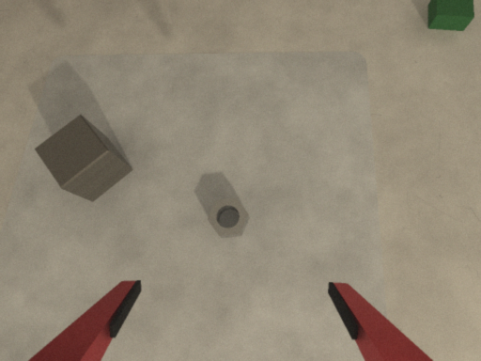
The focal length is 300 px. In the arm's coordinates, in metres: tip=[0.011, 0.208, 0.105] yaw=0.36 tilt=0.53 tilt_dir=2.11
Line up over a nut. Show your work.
Nut: pixel (220, 210)
Where the gripper would land: (251, 281)
Offset right in the picture ≈ -0.026 m
Offset up in the picture ≈ 0.061 m
Picture right, in the arm's axes = (cos(yaw), sin(yaw)) = (cos(0.36), sin(0.36)) = (0.936, 0.352)
Picture up, in the arm's axes = (-sin(yaw), cos(yaw)) = (-0.352, 0.936)
Move = offset right × picture right + offset up × picture up = -0.026 × (0.936, 0.352) + 0.061 × (-0.352, 0.936) = (-0.046, 0.048) m
Target = tip + move = (0.011, 0.208) + (-0.046, 0.048) = (-0.035, 0.256) m
Length of the move = √((-0.046)² + 0.048²) = 0.066 m
Lined up before the move (within 0.02 m)? 0.066 ≥ 0.02, so no
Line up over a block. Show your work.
Block: pixel (450, 14)
Where the gripper would land: (251, 281)
Offset right in the picture ≈ 0.206 m
Offset up in the picture ≈ 0.261 m
Picture right, in the arm's axes = (cos(yaw), sin(yaw)) = (cos(0.36), sin(0.36)) = (0.936, 0.352)
Picture up, in the arm's axes = (-sin(yaw), cos(yaw)) = (-0.352, 0.936)
Move = offset right × picture right + offset up × picture up = 0.206 × (0.936, 0.352) + 0.261 × (-0.352, 0.936) = (0.101, 0.317) m
Target = tip + move = (0.011, 0.208) + (0.101, 0.317) = (0.112, 0.525) m
Length of the move = √(0.101² + 0.317²) = 0.333 m
Lined up before the move (within 0.02 m)? 0.333 ≥ 0.02, so no
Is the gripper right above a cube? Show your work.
Cube: pixel (83, 159)
Where the gripper would land: (251, 281)
Offset right in the picture ≈ -0.140 m
Offset up in the picture ≈ 0.099 m
Picture right, in the arm's axes = (cos(yaw), sin(yaw)) = (cos(0.36), sin(0.36)) = (0.936, 0.352)
Picture up, in the arm's axes = (-sin(yaw), cos(yaw)) = (-0.352, 0.936)
Move = offset right × picture right + offset up × picture up = -0.140 × (0.936, 0.352) + 0.099 × (-0.352, 0.936) = (-0.166, 0.043) m
Target = tip + move = (0.011, 0.208) + (-0.166, 0.043) = (-0.155, 0.251) m
Length of the move = √((-0.166)² + 0.043²) = 0.171 m
Lined up (within 0.02 m)? 0.171 ≥ 0.02, so no
